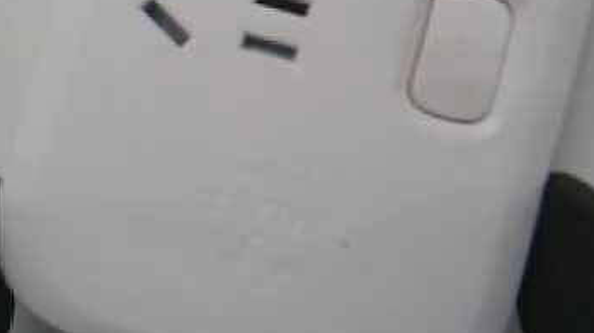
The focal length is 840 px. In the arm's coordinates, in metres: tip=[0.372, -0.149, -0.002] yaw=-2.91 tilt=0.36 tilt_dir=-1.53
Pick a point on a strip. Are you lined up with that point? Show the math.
Strip: pixel (297, 189)
Where the gripper would land: (272, 270)
Error right in the image ≈ 0.002 m
Error up in the image ≈ 0.013 m
Image right, in the arm's axes = (cos(yaw), sin(yaw)) = (cos(-2.91), sin(-2.91)) = (-0.973, -0.230)
Image up, in the arm's axes = (-sin(yaw), cos(yaw)) = (0.230, -0.973)
Move = error right × image right + error up × image up = 0.002 × (-0.973, -0.230) + 0.013 × (0.230, -0.973) = (0.001, -0.013) m
Goal = tip + move = (0.372, -0.149) + (0.001, -0.013) = (0.373, -0.162) m
Length of the move = √(0.001² + (-0.013)²) = 0.013 m
Lined up (within 0.02 m)? 0.013 < 0.02, so yes
